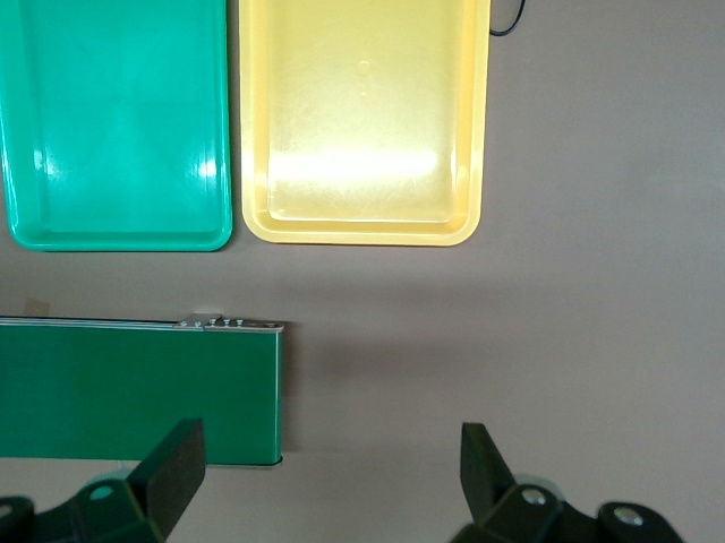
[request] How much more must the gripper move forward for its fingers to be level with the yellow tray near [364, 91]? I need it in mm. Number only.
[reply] 358
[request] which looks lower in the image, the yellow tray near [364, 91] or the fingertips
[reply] The fingertips
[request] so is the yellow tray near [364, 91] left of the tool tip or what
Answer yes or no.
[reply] No
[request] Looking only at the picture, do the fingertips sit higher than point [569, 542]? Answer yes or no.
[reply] Yes
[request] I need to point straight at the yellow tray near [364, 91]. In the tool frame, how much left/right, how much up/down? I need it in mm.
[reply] right by 13 and up by 226
